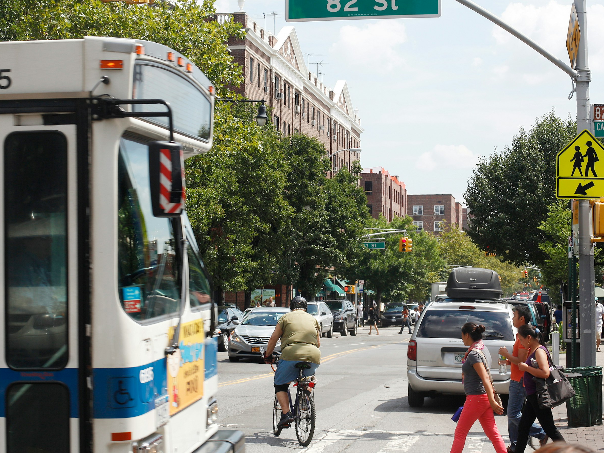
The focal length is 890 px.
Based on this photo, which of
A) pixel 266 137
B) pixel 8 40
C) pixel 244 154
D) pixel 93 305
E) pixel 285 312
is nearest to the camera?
pixel 93 305

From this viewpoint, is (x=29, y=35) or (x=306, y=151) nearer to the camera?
(x=29, y=35)

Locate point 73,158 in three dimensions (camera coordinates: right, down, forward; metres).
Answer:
(-1.32, -0.39, 5.19)

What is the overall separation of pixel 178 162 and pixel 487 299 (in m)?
18.6

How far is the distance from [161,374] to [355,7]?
270 inches

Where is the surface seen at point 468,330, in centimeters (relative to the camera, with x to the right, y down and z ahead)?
(180, 113, 969)

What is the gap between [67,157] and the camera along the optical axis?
17.1 feet

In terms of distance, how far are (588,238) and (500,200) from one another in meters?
40.9

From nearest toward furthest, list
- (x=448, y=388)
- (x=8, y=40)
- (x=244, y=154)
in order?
1. (x=448, y=388)
2. (x=8, y=40)
3. (x=244, y=154)

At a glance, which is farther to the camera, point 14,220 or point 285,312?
point 285,312

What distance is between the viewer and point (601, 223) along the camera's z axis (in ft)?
42.8

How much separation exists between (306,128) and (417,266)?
1561cm

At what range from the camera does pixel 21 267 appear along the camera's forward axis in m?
5.21

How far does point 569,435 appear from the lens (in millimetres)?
11723

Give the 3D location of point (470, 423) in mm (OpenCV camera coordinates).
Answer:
(1751, 2042, 9342)

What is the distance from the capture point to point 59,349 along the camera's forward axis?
16.9ft

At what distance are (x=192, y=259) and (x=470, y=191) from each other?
4992 cm

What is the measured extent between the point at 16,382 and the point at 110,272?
84cm

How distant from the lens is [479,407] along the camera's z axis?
9.33 metres

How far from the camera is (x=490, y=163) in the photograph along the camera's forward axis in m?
54.3

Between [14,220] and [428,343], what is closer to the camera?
[14,220]

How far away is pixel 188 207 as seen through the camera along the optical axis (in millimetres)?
29685

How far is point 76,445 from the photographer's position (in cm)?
512
